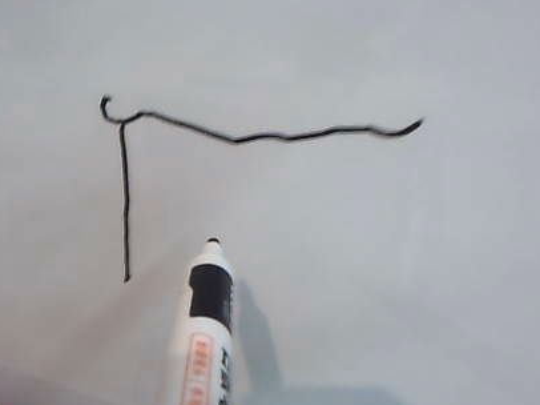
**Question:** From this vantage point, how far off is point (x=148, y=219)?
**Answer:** around 10.2 in

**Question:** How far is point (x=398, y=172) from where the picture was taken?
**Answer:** around 8.2 in

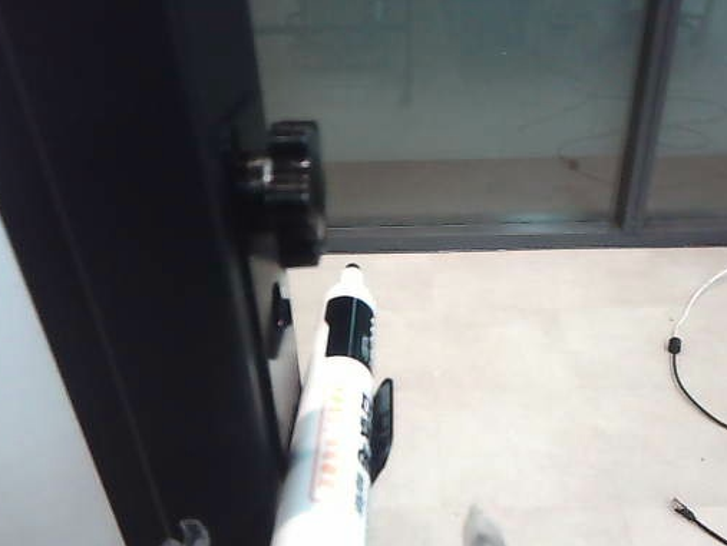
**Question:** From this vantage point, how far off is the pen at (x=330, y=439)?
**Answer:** around 4.5 in

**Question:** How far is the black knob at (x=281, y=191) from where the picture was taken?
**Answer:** around 3.7 in

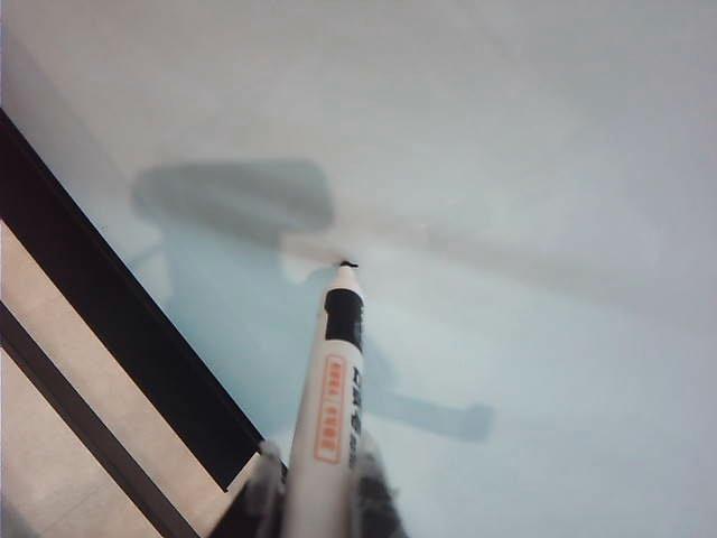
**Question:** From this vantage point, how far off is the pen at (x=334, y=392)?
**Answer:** around 4.7 in

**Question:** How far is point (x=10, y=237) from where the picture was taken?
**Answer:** around 11.2 in

